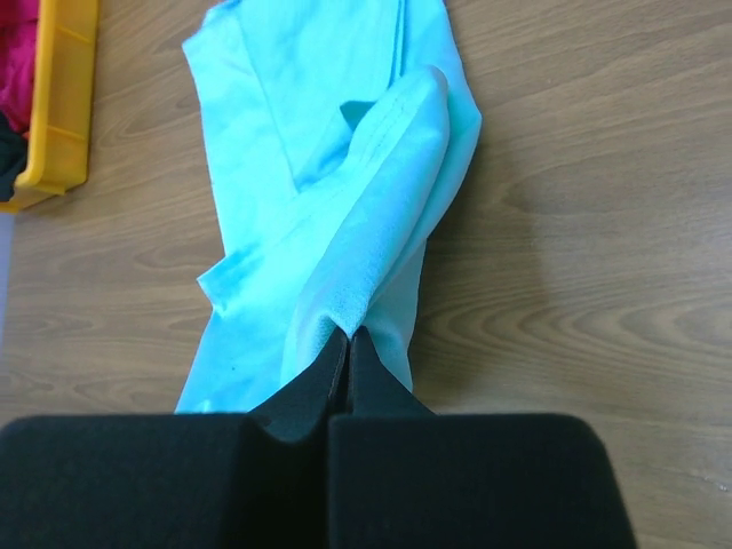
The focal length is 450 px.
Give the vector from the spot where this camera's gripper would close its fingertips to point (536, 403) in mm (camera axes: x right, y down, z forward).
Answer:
(91, 44, 77)

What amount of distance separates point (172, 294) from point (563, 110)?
35.1 cm

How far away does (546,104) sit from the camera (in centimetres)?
23.7

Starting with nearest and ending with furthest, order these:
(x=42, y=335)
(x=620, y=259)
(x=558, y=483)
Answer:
(x=558, y=483) → (x=620, y=259) → (x=42, y=335)

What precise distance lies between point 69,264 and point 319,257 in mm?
417

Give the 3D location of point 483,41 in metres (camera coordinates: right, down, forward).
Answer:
(0.067, -0.138, 0.261)

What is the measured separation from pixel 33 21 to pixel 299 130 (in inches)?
18.57

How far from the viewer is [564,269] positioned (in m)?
0.224

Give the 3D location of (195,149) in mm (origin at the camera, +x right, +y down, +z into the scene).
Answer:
(-161, -118, 414)

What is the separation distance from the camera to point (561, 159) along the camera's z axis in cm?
23.0

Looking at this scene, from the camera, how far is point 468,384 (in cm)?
24.7

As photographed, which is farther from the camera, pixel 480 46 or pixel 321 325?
pixel 480 46

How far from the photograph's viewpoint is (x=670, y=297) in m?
0.198

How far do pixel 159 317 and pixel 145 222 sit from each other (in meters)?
0.101

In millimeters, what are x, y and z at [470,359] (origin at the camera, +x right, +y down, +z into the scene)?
(56, 46, 247)

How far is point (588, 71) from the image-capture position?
0.226m

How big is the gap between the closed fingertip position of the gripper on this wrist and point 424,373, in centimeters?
12.5

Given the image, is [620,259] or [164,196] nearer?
[620,259]

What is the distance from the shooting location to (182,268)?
40.7 centimetres

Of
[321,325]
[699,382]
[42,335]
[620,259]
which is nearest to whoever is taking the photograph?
[321,325]

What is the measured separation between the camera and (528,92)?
0.243m

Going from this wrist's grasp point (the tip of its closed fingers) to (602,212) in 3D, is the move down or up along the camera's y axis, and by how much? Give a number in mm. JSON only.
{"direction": "up", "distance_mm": 51}

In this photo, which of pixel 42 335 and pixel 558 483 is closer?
pixel 558 483

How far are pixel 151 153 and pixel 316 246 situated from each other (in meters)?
0.272

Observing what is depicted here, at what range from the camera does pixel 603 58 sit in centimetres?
22.3

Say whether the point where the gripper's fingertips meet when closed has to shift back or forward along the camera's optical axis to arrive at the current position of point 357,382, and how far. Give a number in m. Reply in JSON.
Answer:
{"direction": "back", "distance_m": 0.054}

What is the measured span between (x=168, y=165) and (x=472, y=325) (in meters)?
0.343
